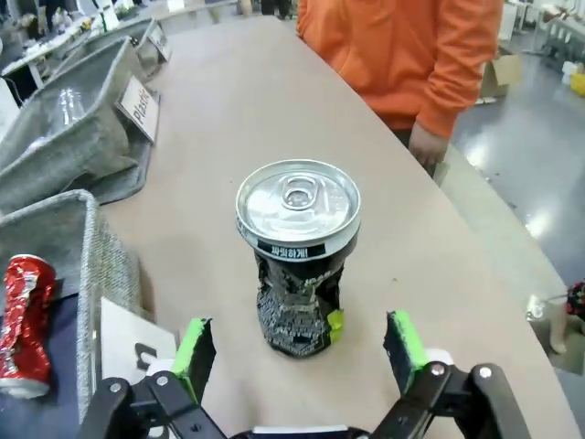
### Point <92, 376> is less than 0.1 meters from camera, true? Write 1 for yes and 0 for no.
0

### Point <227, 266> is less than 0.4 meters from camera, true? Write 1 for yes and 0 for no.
1

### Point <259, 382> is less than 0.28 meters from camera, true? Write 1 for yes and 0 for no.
1

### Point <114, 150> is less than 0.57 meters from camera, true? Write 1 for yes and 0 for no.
1

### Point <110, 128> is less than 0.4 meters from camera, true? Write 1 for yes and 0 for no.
1

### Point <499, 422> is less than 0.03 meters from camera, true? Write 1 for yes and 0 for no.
0

